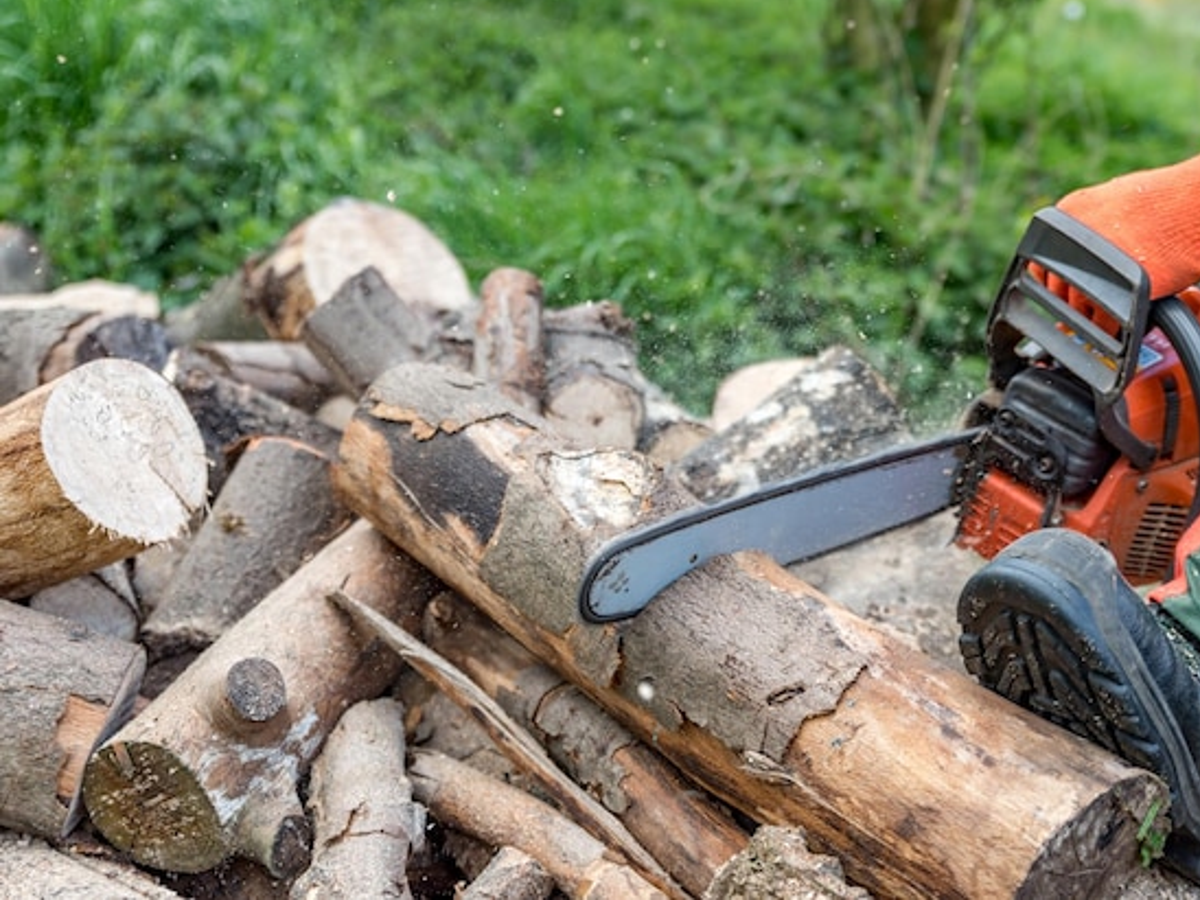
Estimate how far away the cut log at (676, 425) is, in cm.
318.0
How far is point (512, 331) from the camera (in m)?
3.160
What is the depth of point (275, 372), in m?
3.387
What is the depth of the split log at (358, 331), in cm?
313.5
